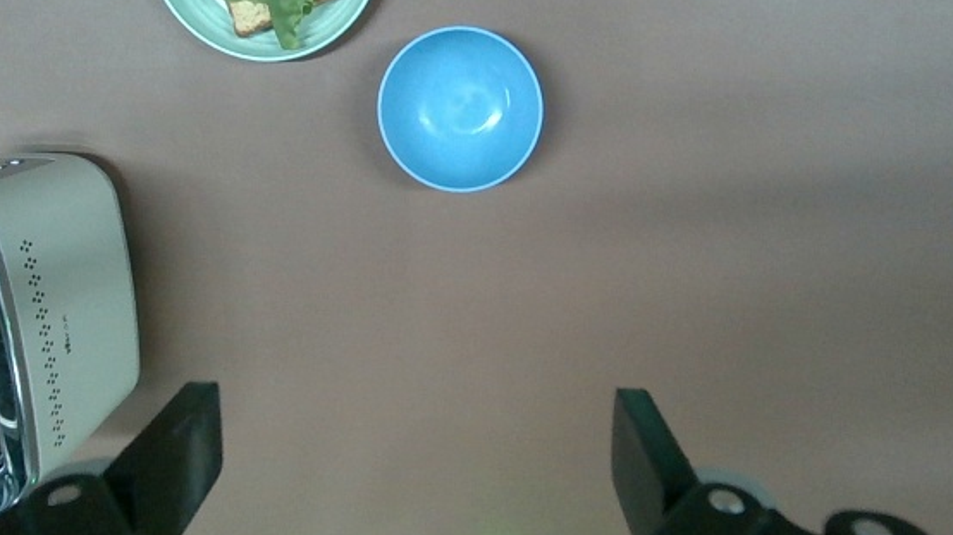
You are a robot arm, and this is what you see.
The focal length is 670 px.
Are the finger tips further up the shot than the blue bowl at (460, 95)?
no
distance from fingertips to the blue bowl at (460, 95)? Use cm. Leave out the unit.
44.4
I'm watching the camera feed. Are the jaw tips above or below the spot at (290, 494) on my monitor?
above
